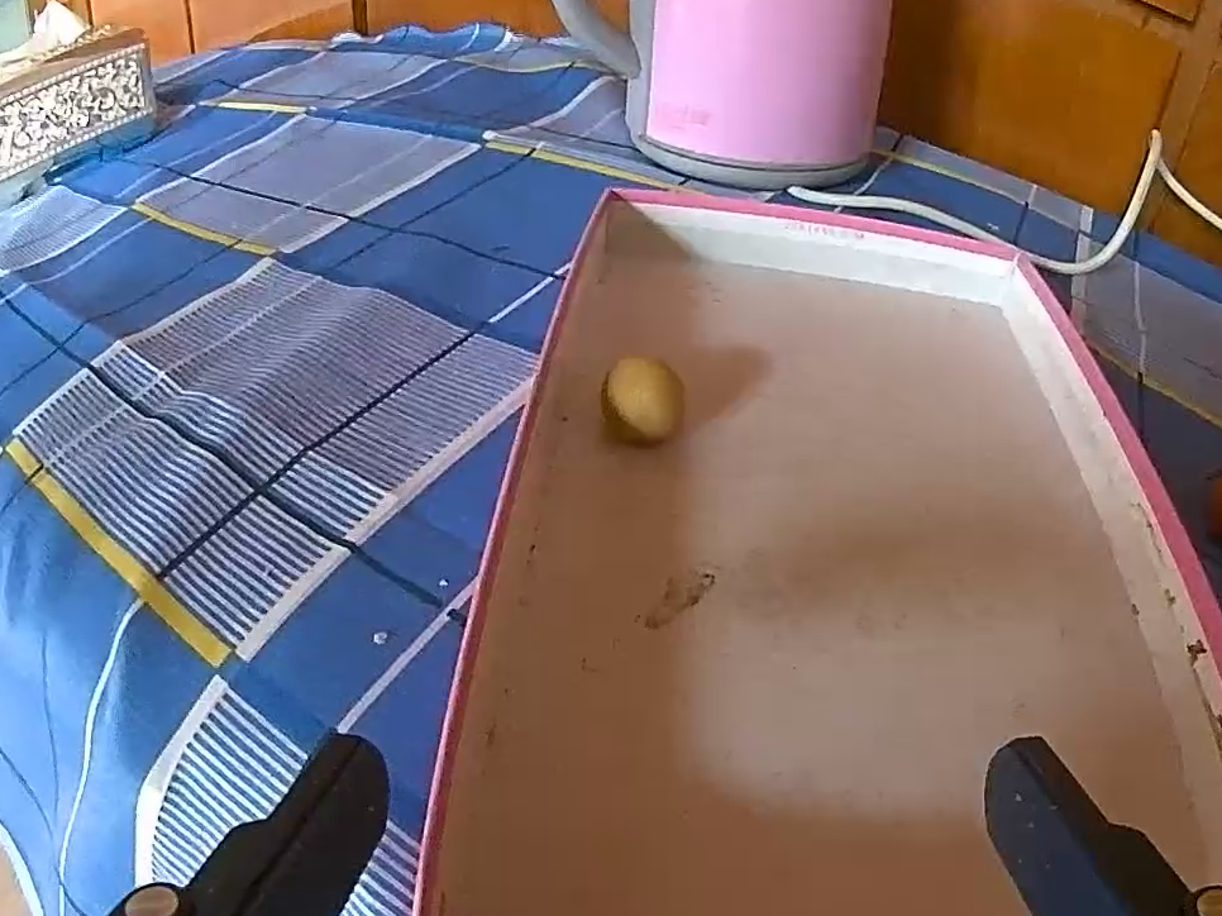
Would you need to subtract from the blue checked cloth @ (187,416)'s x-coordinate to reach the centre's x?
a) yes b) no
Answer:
b
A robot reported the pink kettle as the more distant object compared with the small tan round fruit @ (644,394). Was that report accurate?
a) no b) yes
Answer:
b
